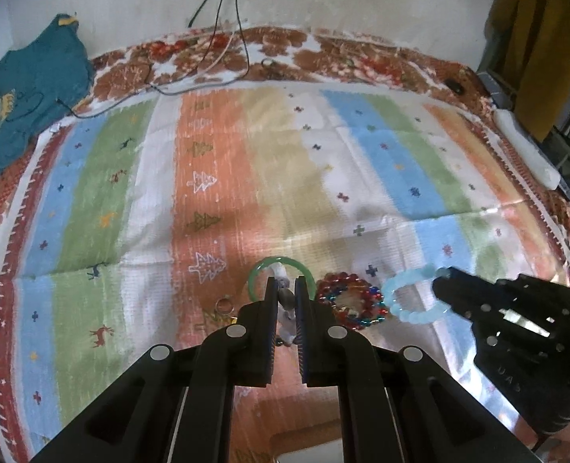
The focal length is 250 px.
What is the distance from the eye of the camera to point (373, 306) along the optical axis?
25.9 centimetres

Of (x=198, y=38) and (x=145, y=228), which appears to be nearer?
(x=145, y=228)

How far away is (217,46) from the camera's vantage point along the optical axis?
56.0cm

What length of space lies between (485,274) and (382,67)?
697 millimetres

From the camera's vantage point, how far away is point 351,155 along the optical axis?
0.388m

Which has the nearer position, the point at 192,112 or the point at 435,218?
the point at 435,218

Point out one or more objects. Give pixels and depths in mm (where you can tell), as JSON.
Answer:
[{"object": "teal garment", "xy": [38, 90]}, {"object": "red-and-blue bead bracelet", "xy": [351, 301]}, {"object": "small ring", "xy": [224, 304]}, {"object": "striped blanket", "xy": [218, 170], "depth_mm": 338}, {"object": "light blue bead bracelet", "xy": [409, 297]}]

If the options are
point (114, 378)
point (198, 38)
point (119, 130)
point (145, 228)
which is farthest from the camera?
point (198, 38)

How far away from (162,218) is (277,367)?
0.733 feet

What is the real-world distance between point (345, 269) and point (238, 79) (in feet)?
1.626

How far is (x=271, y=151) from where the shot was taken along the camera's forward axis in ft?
1.215

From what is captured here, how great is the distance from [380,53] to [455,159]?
1.669ft

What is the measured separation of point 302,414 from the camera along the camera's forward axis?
191 millimetres

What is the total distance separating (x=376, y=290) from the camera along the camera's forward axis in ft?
0.878

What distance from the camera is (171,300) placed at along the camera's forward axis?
0.766 feet

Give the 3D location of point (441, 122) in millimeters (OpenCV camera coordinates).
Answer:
(443, -305, 540)

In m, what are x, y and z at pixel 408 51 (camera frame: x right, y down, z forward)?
(0.507, -0.729, 0.703)

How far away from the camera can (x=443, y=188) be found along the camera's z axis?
15.15 inches
